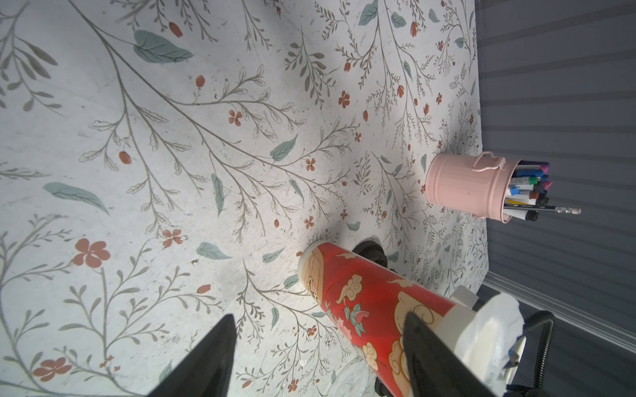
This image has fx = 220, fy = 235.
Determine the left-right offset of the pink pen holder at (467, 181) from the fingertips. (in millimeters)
Maybe 233 mm right.
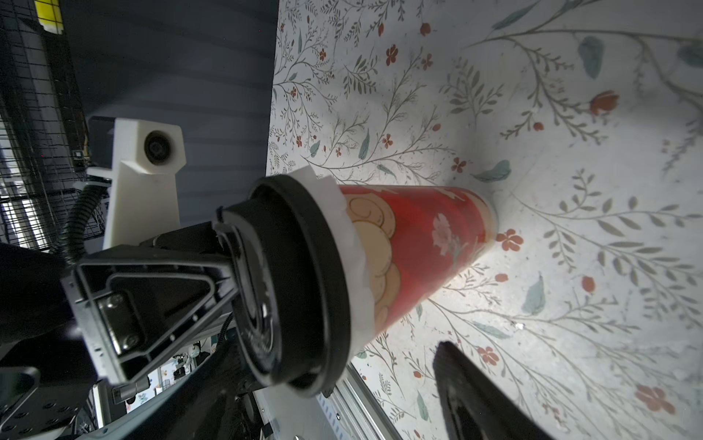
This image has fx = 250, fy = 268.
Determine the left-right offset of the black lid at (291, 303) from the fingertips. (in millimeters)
Maybe 16 mm left.
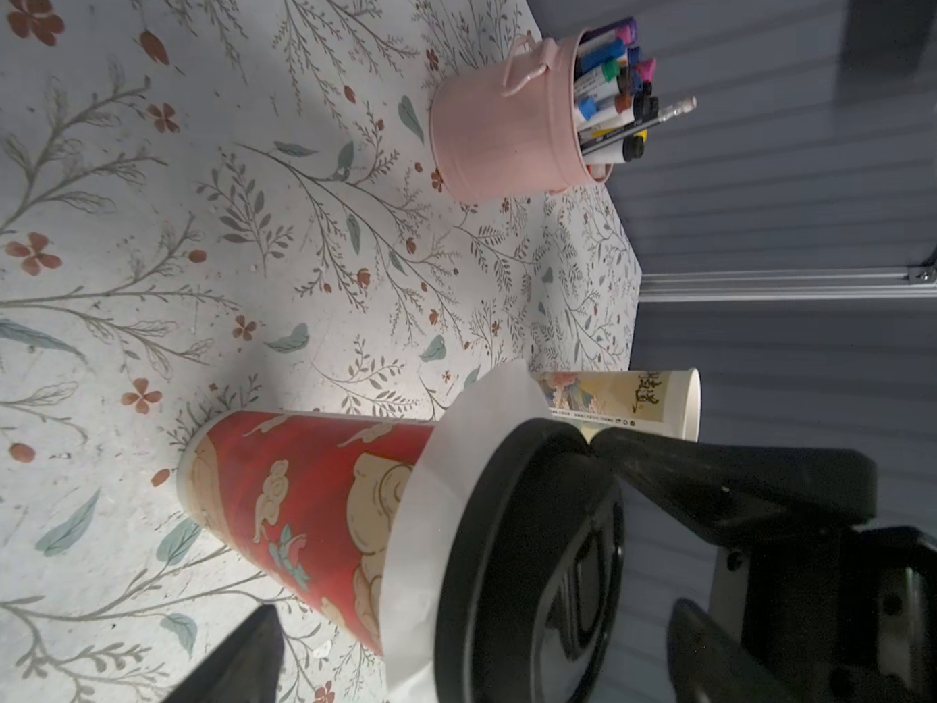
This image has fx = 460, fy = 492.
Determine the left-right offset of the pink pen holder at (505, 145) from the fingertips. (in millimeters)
Maybe 25 mm right.
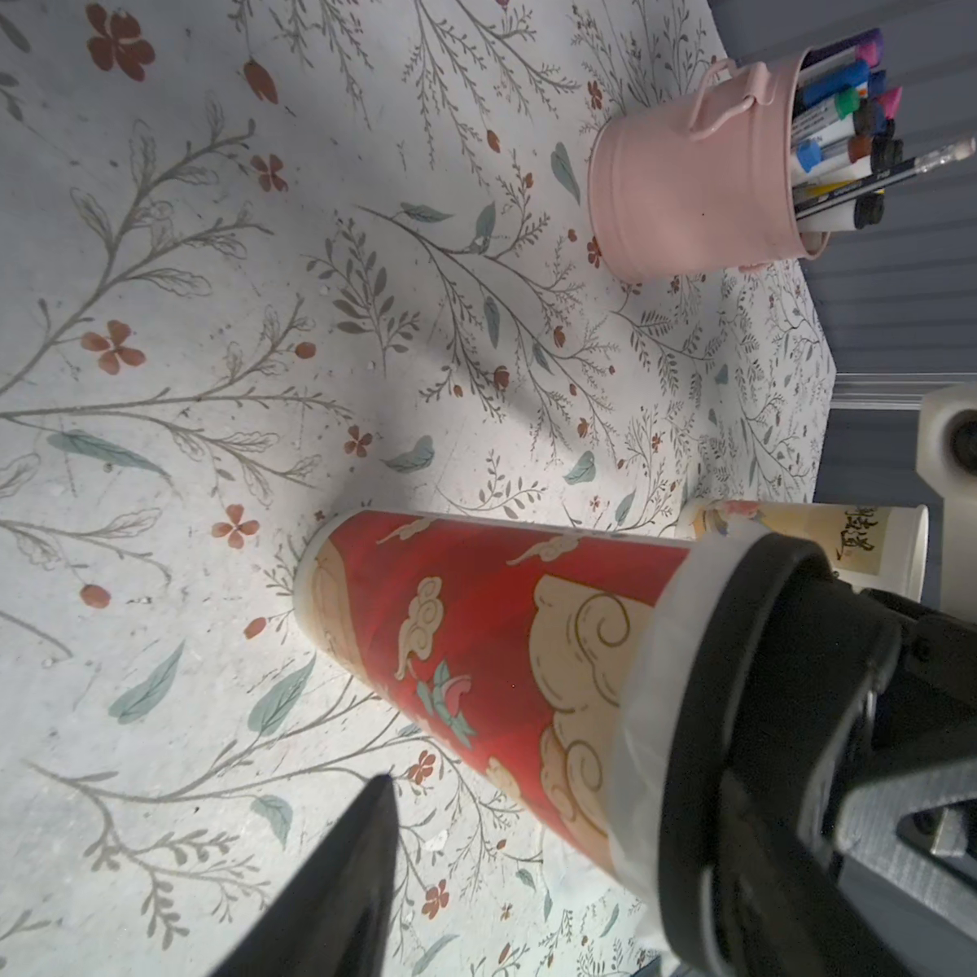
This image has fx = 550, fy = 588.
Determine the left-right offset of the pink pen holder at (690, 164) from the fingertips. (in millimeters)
Maybe 73 mm right.
